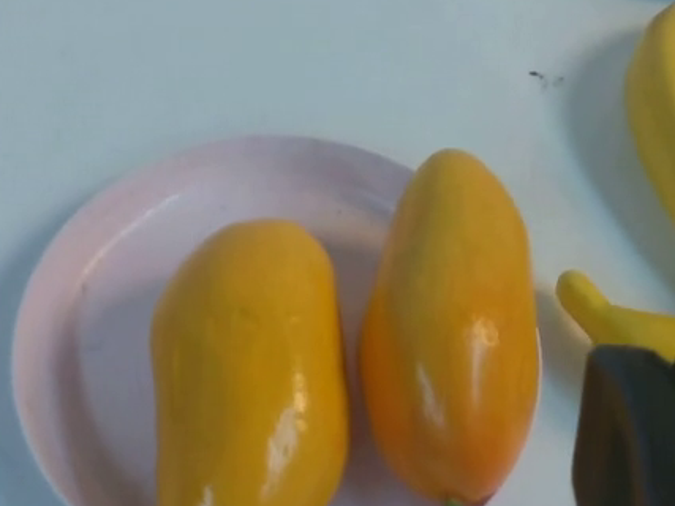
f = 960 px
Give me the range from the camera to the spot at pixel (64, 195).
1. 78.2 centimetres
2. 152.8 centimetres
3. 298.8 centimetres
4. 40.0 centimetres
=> 4
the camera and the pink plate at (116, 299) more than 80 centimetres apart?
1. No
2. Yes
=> 1
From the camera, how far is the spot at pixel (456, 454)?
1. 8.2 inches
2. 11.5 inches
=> 2
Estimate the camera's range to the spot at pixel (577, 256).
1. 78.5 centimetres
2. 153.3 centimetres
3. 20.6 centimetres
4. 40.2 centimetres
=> 4
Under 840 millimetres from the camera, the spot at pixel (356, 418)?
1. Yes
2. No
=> 1
